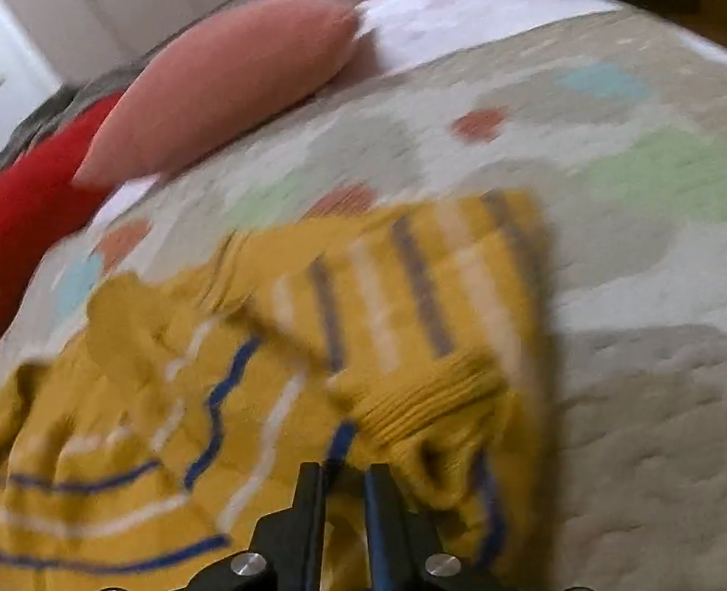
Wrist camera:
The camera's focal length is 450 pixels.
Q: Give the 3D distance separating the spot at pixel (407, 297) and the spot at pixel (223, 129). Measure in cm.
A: around 43.9 cm
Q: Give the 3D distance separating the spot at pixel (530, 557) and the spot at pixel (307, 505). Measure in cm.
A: around 7.1 cm
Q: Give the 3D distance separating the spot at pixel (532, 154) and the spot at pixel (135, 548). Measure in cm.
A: around 28.2 cm
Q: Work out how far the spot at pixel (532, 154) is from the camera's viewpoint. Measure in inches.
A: around 9.7 in
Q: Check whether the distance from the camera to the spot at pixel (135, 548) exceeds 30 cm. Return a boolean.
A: false
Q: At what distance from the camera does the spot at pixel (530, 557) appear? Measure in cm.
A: around 11.0 cm
